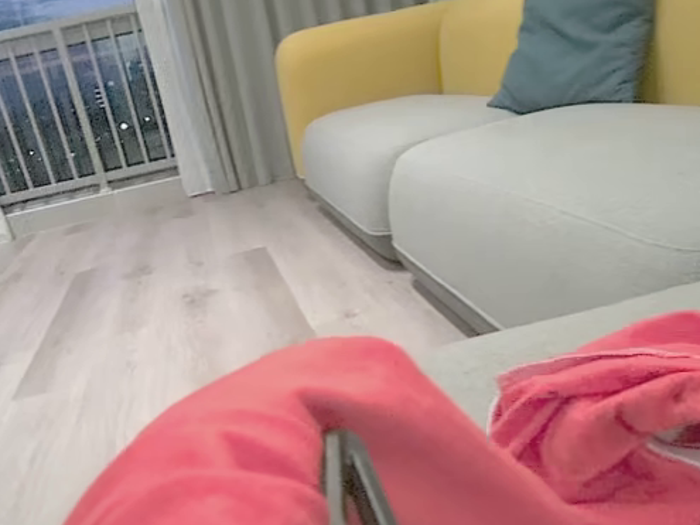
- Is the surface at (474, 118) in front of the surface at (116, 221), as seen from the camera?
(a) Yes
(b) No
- a
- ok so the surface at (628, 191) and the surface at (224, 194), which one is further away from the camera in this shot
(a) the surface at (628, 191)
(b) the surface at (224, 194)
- b
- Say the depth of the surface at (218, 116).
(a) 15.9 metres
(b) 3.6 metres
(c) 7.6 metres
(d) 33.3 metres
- b
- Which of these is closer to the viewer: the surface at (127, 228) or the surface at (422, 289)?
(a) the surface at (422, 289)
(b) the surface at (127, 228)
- a
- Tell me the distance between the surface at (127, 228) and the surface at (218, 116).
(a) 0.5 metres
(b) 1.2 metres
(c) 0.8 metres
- c
